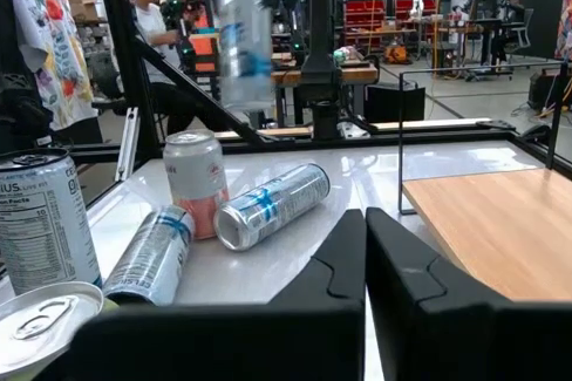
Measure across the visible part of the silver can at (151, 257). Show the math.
Physical size ≈ 5.5 cm
Endpoints: (130, 244), (181, 275)
Size in the image = √((181 - 130)² + (275 - 244)²) = 60 px
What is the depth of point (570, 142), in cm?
293.0
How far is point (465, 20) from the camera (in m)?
3.850
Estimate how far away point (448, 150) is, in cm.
72.1
